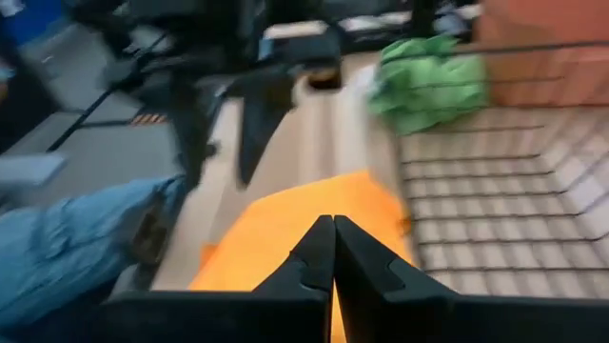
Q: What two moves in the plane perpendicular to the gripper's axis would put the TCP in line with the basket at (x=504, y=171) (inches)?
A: You'd move 8.3 in right and 2.5 in down.
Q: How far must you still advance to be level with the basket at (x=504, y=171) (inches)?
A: Approximately 9.0 in.
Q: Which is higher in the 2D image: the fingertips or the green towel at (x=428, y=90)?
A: The green towel at (x=428, y=90) is higher in the 2D image.
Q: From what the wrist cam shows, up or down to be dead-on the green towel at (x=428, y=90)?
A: It's up.
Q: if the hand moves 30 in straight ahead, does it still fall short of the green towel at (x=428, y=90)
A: No.
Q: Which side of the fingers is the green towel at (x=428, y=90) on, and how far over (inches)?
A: 5.7 in right, approximately.
